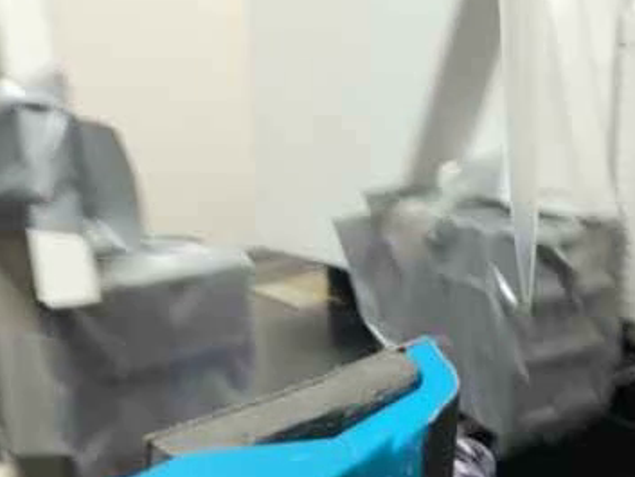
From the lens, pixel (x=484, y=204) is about 47.8 cm away.
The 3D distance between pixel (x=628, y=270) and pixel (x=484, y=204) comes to 9.3 cm.
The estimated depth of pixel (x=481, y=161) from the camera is 49.2 cm.
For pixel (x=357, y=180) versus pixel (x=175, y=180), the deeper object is pixel (x=175, y=180).
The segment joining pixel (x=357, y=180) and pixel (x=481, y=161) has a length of 13.7 cm.
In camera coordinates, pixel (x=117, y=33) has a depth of 101.4 cm.
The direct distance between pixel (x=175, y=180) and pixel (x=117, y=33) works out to 20.0 cm.
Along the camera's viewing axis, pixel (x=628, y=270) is 46.0 cm out.
